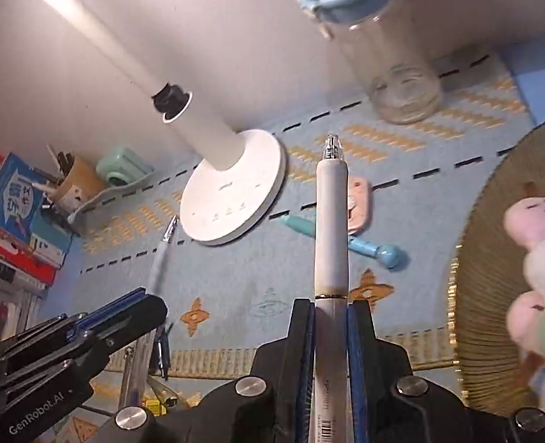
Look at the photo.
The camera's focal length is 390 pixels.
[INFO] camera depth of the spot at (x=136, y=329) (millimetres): 199
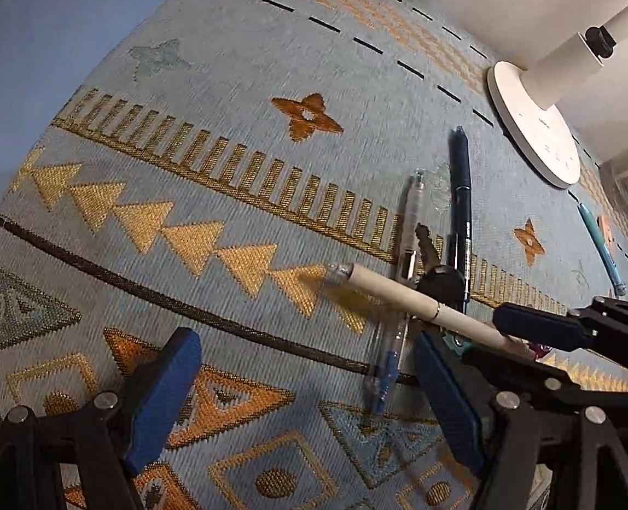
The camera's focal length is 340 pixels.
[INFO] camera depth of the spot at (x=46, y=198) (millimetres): 121
